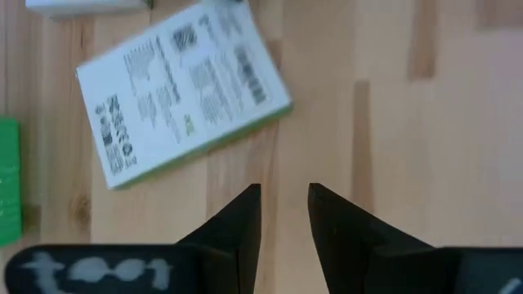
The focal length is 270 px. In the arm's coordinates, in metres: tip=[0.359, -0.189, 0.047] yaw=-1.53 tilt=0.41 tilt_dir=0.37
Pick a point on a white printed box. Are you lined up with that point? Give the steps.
White printed box: pixel (184, 88)
Going straight down, the gripper lands at: (293, 184)
Offset right in the image ~ -0.062 m
Offset up in the image ~ 0.058 m
Image right, in the arm's axes = (cos(yaw), sin(yaw)) = (cos(-1.53), sin(-1.53)) = (0.041, -0.999)
Image up, in the arm's axes = (-sin(yaw), cos(yaw)) = (0.999, 0.041)
Move = offset right * image right + offset up * image up = -0.062 * (0.041, -0.999) + 0.058 * (0.999, 0.041) = (0.055, 0.064) m
New position = tip + move = (0.359, -0.189) + (0.055, 0.064) = (0.414, -0.125) m
Distance to move = sqrt(0.055**2 + 0.064**2) = 0.084 m
Lined up (within 0.02 m)? 0.084 >= 0.02, so no
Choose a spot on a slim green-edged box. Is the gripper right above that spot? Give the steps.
Slim green-edged box: pixel (10, 133)
Going straight down, the gripper lands at: (293, 184)
Offset right in the image ~ -0.190 m
Offset up in the image ~ 0.035 m
Image right, in the arm's axes = (cos(yaw), sin(yaw)) = (cos(-1.53), sin(-1.53)) = (0.041, -0.999)
Image up, in the arm's axes = (-sin(yaw), cos(yaw)) = (0.999, 0.041)
Move = offset right * image right + offset up * image up = -0.190 * (0.041, -0.999) + 0.035 * (0.999, 0.041) = (0.027, 0.191) m
New position = tip + move = (0.359, -0.189) + (0.027, 0.191) = (0.386, 0.002) m
Distance to move = sqrt(0.027**2 + 0.191**2) = 0.193 m
Lined up (within 0.02 m)? 0.193 >= 0.02, so no
